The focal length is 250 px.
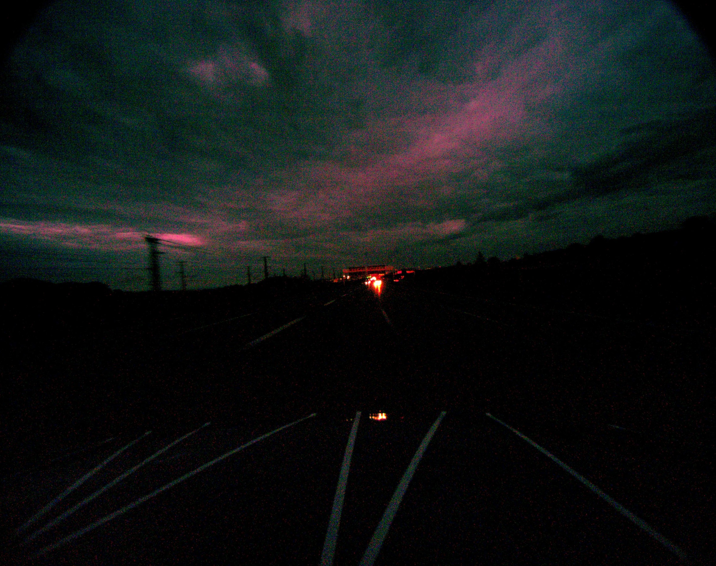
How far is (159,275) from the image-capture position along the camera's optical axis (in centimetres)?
4091

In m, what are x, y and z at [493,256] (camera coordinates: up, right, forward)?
(8.64, 38.94, 73.25)

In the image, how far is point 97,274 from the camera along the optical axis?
1462 inches

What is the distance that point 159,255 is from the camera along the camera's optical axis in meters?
40.6

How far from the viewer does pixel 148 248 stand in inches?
1572

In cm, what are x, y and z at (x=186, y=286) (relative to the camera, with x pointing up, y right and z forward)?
(-27, -5349, 7776)

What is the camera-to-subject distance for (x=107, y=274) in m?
38.1

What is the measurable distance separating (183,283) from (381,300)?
78.6 metres

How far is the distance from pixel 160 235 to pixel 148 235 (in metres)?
1.58

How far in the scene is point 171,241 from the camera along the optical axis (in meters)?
42.0

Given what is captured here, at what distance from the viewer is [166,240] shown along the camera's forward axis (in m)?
41.3

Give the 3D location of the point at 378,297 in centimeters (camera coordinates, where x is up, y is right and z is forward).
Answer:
(-122, 190, 2541)

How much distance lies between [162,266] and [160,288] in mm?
3558

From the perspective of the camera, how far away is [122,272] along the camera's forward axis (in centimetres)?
4034

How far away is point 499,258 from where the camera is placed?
237 ft

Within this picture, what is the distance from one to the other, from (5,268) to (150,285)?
13526 mm
